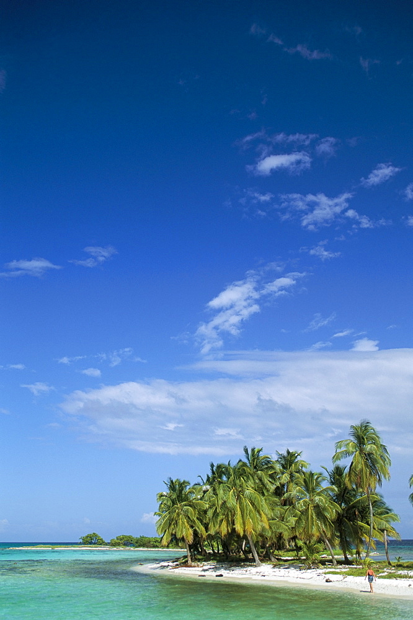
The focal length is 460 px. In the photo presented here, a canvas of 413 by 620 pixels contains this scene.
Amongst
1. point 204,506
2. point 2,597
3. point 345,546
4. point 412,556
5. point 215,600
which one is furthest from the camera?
point 412,556

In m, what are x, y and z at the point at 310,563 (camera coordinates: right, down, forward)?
(9.12, 22.17, 39.75)

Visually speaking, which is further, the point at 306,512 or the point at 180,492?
the point at 180,492

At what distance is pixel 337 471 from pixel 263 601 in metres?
18.3

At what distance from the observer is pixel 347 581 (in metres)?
33.2

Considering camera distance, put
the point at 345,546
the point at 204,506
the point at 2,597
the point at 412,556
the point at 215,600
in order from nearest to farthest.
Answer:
1. the point at 215,600
2. the point at 2,597
3. the point at 345,546
4. the point at 204,506
5. the point at 412,556

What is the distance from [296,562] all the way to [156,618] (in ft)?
80.0

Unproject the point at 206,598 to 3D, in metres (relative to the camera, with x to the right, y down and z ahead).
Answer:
(0.02, 18.82, 29.67)

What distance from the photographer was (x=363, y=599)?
2722 cm

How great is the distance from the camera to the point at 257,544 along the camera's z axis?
165 ft

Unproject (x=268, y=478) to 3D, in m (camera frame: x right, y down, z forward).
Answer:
(6.72, 18.21, 49.06)

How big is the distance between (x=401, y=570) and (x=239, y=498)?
13.8 meters

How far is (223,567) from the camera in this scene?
153 feet

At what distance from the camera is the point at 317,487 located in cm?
3975

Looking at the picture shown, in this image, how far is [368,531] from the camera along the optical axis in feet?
132

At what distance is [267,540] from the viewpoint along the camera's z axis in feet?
151

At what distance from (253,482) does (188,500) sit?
10.0 metres

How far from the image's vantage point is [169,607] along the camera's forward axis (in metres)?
27.5

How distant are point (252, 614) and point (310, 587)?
33.1ft

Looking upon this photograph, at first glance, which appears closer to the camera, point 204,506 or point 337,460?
point 337,460

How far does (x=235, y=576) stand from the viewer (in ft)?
131

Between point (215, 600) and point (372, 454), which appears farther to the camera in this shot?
point (372, 454)

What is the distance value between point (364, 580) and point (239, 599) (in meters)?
9.93
